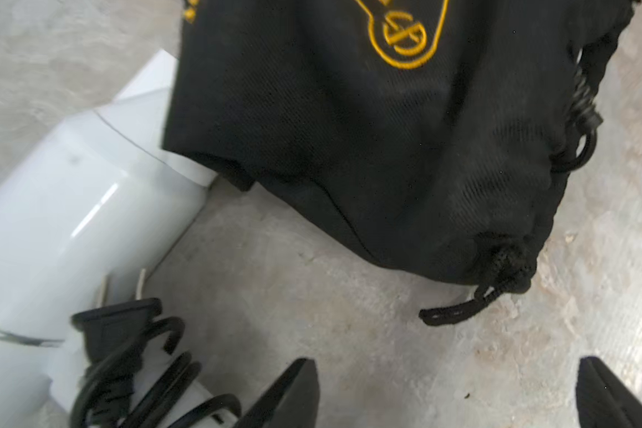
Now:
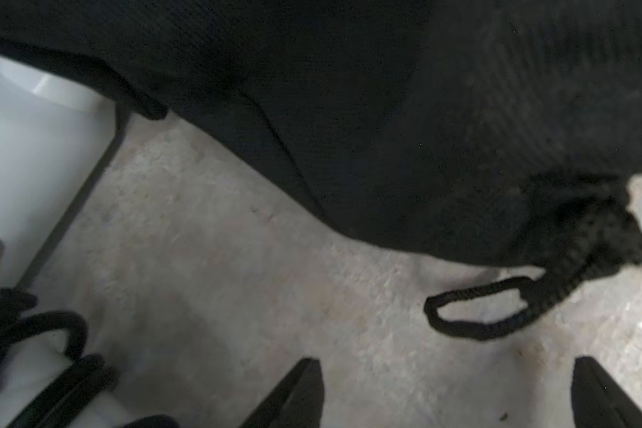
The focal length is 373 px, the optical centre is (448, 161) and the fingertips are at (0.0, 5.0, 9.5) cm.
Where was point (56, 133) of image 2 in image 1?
[184, 199]
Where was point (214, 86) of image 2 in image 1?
[295, 174]
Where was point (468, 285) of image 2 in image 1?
[446, 305]
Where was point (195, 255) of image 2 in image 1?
[256, 285]
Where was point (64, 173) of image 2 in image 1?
[180, 225]
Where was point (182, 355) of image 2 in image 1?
[241, 358]
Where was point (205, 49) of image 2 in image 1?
[302, 157]
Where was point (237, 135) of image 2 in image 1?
[307, 204]
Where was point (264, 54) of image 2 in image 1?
[331, 159]
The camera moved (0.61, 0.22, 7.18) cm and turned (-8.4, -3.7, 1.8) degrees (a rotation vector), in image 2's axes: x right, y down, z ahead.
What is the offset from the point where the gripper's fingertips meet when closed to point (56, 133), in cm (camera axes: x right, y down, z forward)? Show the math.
In image 1: (184, 199)
Lens distortion: small
Corrected for the turn = (184, 199) rotated by (8.4, 3.7, -1.8) degrees = (220, 151)
Disparity in x = 220 - 56 = 164 px
Pixels from centre = 220 - 448 = -228 px
Depth = (focal length * move right - pixels from centre * move ahead) / disparity = (373 * 0.61 - (-228) * 7.18) / 164 = (227.53 - (-1637.04)) / 164 = 1864.57 / 164 = 11.4 cm
Right of the camera = (x - centre x) * depth / focal length = (56 - 448) * 11.4 / 373 = -12.0 cm
Down from the camera = (y - centre y) * depth / focal length = (133 - 161) * 11.4 / 373 = -0.9 cm
From the fingertips = (right, down, depth) - fingertips = (-12.0, -0.9, 11.4) - (0.0, 5.0, 9.5) = (-12.0, -5.9, 1.9) cm
Between the fingers? no
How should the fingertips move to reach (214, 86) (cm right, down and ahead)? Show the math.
In image 1: (295, 174)
Lens distortion: small
Corrected for the turn = (295, 174) rotated by (8.4, 3.7, -1.8) degrees = (321, 124)
Disparity in x = 321 - 214 = 107 px
Pixels from centre = 321 - 448 = -127 px
Depth = (focal length * move right - pixels from centre * move ahead) / disparity = (373 * 0.61 - (-127) * 7.18) / 107 = (227.53 - (-911.86)) / 107 = 1139.39 / 107 = 10.6 cm
Right of the camera ~ -6.6 cm
Down from the camera ~ -2.0 cm
From the fingertips = (right, down, depth) - fingertips = (-6.6, -2.0, 10.6) - (0.0, 5.0, 9.5) = (-6.6, -7.0, 1.1) cm
Between the fingers? no
